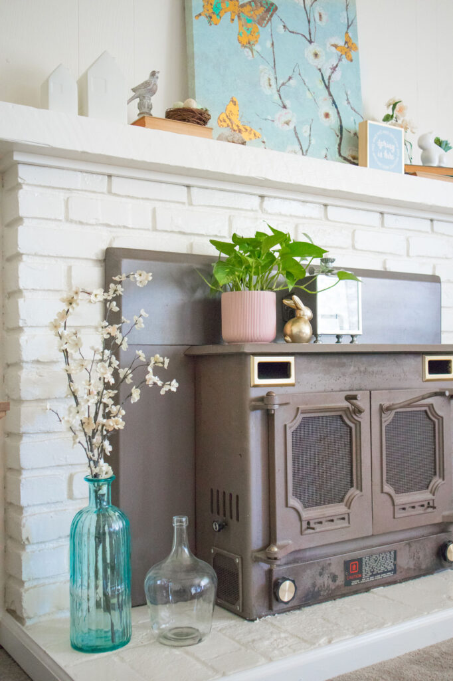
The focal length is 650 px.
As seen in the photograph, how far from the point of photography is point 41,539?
1851mm

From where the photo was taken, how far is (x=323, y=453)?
1.89m

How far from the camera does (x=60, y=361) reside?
188 centimetres

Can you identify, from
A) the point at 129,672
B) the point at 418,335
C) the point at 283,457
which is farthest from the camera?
the point at 418,335

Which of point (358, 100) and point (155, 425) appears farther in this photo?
point (358, 100)

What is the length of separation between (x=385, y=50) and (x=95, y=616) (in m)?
2.40

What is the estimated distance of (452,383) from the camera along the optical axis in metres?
2.16

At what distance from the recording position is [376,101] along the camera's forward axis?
105 inches

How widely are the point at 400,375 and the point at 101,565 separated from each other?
1.07 metres

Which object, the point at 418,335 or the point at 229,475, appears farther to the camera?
the point at 418,335

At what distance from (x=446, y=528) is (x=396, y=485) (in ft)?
0.97

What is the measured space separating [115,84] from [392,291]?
4.06ft

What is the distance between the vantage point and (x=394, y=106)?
2.62m

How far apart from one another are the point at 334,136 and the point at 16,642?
2.02 m

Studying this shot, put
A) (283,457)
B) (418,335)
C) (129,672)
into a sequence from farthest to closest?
(418,335)
(283,457)
(129,672)

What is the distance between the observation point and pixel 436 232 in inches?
106

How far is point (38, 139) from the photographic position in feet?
5.83

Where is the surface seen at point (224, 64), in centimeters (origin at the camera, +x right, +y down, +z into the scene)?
(-1, -95, 226)

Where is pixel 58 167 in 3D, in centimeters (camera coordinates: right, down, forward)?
(-49, -50, 190)

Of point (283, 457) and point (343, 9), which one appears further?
point (343, 9)

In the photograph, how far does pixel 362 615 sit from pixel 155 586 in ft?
1.94

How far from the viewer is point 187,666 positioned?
1.53 m

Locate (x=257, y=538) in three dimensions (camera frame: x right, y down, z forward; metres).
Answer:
(0.08, 0.54, 1.78)
